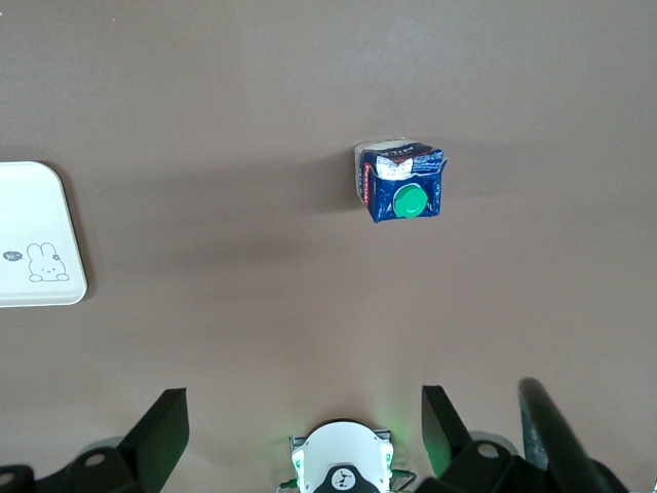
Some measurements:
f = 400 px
<question>Kindly provide the distance between point (415, 393) and the carton at pixel (401, 186). In cm, please.</question>
<answer>46.4</answer>
<question>I want to know how far the carton at pixel (401, 186) is from the camera. In cm, please.</question>
<answer>37.8</answer>
<question>Is it point (258, 247) or point (415, 393) that's closer to the camera?</question>
<answer>point (258, 247)</answer>
<question>which one closer to camera, point (370, 182) or point (585, 457)?</question>
<answer>point (585, 457)</answer>
<question>How far into the scene is point (597, 89), counting from the camera in cm?</question>
<answer>53.9</answer>
